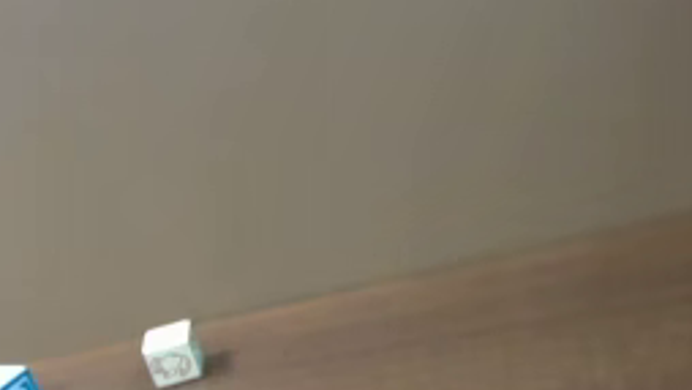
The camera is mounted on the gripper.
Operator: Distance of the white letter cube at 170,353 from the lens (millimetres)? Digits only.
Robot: 560
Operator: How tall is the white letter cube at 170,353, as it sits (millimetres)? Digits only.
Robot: 31
